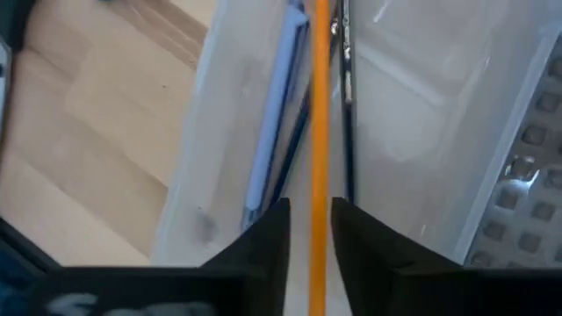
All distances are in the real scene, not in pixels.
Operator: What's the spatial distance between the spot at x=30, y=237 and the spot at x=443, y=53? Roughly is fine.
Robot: 11 in
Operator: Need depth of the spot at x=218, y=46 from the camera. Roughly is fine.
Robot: 7 in
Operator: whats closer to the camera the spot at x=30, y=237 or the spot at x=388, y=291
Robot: the spot at x=388, y=291
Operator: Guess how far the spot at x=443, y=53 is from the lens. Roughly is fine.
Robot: 6 in
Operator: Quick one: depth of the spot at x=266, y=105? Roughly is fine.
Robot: 6 in
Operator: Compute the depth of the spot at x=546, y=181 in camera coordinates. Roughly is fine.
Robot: 6 in
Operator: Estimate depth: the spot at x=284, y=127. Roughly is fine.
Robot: 6 in
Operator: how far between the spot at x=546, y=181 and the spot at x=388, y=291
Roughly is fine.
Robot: 5 in
